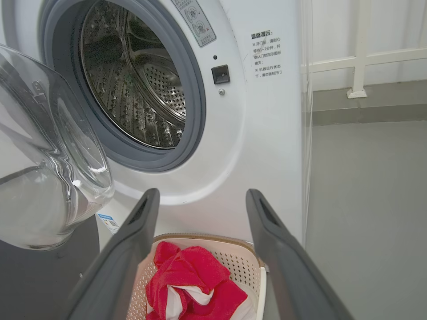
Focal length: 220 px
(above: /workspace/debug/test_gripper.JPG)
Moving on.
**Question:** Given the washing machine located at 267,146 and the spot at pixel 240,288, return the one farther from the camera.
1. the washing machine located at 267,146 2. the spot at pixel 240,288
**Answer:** 2

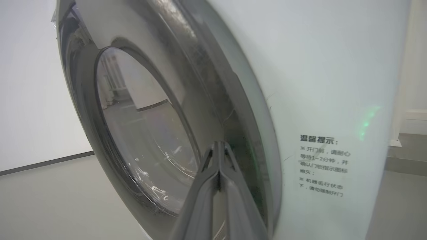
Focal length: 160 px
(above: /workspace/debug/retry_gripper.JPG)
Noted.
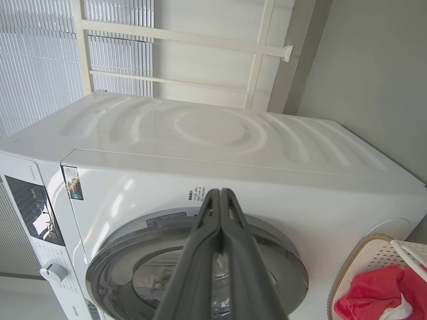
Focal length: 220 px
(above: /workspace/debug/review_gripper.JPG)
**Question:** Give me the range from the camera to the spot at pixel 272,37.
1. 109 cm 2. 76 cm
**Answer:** 1

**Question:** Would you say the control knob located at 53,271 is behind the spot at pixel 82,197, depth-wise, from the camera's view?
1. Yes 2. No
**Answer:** 1

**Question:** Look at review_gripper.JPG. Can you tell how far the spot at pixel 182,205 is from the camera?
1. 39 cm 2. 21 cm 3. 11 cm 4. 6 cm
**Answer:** 1

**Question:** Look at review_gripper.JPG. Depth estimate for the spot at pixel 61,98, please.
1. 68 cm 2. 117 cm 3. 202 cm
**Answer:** 2

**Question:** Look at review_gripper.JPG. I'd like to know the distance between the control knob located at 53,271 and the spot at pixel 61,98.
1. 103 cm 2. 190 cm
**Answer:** 1

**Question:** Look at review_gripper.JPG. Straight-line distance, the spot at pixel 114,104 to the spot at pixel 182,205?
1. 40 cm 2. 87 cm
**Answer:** 1

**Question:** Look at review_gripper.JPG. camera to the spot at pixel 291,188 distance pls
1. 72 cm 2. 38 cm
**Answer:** 2

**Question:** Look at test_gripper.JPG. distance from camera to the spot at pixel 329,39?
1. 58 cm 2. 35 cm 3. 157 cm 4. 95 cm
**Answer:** 4

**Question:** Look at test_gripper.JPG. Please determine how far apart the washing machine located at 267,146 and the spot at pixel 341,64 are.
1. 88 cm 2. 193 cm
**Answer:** 1

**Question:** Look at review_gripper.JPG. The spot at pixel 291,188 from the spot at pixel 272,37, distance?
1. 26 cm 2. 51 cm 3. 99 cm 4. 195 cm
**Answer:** 3

